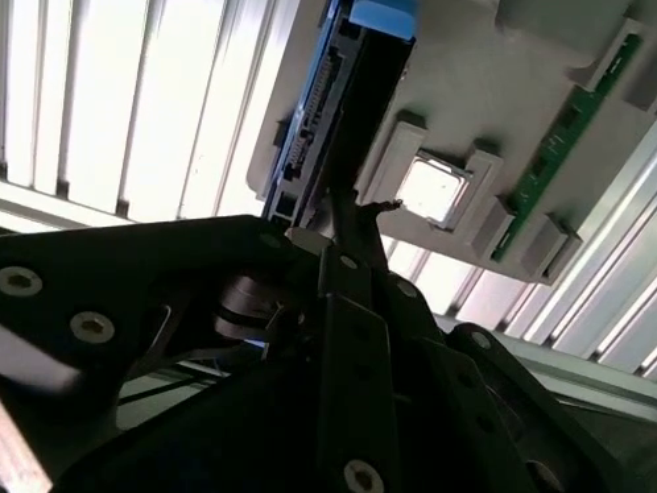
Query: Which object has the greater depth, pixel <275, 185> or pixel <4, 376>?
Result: pixel <275, 185>
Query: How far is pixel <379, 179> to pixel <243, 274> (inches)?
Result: 8.3 in
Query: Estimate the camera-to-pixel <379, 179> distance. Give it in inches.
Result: 12.0 in
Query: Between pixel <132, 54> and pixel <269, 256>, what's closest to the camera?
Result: pixel <269, 256>
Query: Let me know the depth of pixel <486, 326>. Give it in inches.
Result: 14.9 in
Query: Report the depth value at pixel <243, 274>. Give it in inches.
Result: 4.1 in
